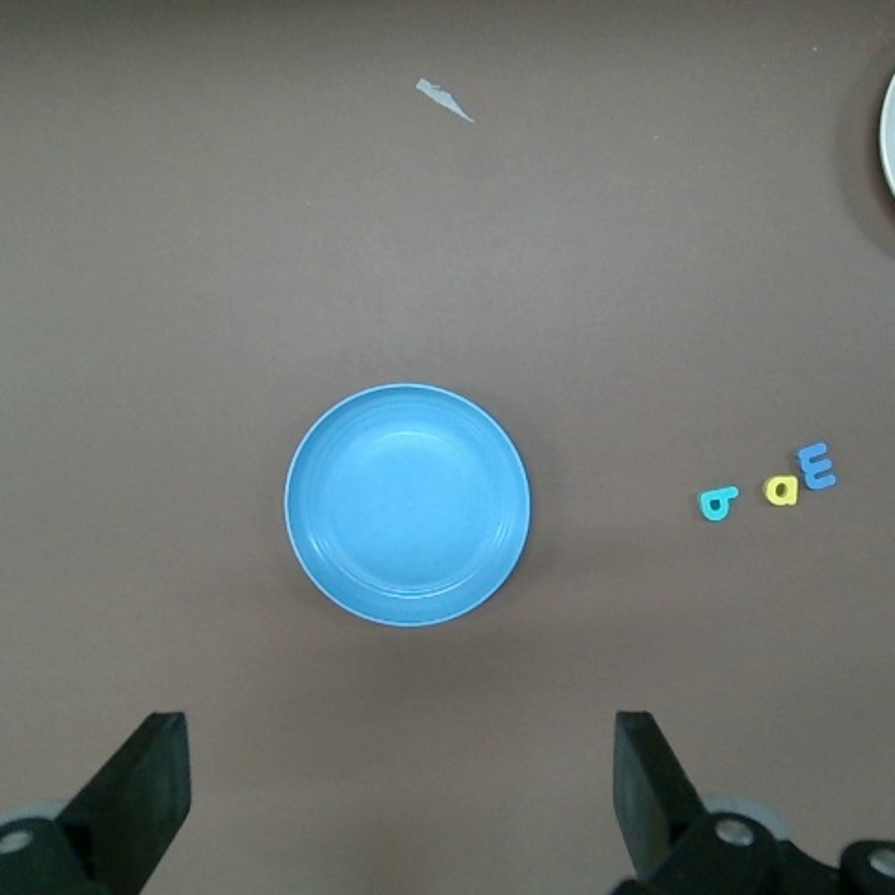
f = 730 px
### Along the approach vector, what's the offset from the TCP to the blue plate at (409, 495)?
43.4 centimeters

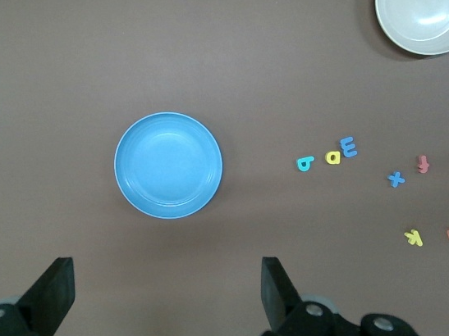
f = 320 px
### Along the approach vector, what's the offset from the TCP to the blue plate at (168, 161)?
43.4 centimeters

